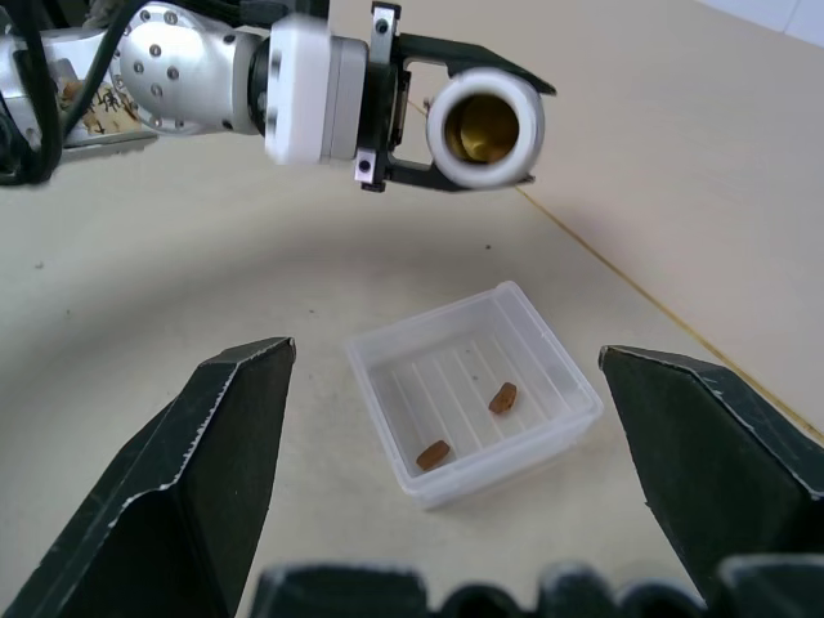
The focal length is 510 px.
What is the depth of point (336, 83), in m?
0.208
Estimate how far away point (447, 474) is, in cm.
24.5
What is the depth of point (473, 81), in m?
0.204
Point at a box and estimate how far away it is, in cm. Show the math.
Pixel: (430, 372)
Edge pixels: (378, 429), (566, 352)
Apparent size = √((566 − 378)² + (429 − 352)²) = 203 px
True size ≈ 11.0 cm
Distance from the camera = focal length × true size ÷ apparent size = 510 × 11.0 ÷ 203 = 27.6 cm
